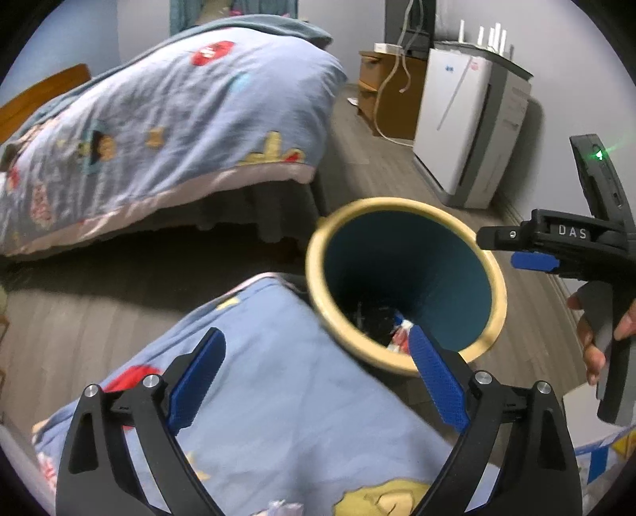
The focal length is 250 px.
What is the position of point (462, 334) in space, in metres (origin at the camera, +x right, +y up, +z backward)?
(0.214, -0.106, -0.306)

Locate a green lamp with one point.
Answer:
(599, 154)

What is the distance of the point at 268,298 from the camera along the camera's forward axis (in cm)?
27.3

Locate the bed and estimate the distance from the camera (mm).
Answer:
[254, 214], 460 mm

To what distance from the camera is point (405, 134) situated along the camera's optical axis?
3.905 feet

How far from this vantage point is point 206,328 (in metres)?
0.243

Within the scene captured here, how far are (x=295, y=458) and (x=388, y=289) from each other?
37.2cm

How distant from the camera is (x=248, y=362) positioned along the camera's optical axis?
0.222 metres

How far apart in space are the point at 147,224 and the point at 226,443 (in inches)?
19.11

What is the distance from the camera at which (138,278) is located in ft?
1.851

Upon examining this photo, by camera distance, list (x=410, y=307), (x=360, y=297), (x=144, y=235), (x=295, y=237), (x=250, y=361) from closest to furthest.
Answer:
(x=250, y=361) < (x=360, y=297) < (x=410, y=307) < (x=295, y=237) < (x=144, y=235)

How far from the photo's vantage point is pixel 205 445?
0.541 feet

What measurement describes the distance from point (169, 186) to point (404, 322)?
1.505ft

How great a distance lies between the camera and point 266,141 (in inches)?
9.97

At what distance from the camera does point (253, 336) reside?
23.9 centimetres

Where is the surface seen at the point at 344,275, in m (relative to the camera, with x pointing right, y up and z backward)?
(0.043, -0.021, -0.397)

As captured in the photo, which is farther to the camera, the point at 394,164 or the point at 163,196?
the point at 394,164

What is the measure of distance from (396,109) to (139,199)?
1256 millimetres

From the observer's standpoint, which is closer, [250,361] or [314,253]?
[250,361]
